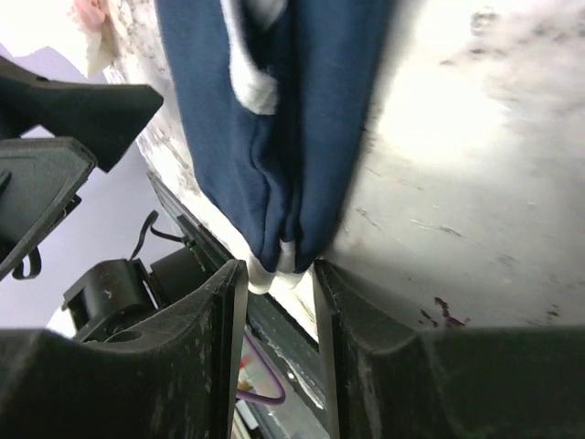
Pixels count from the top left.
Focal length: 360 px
From the wrist camera view, how far is the navy cloth @ (275, 171) from the fingertips, in centimeters? No need to be exact. -> 6 cm
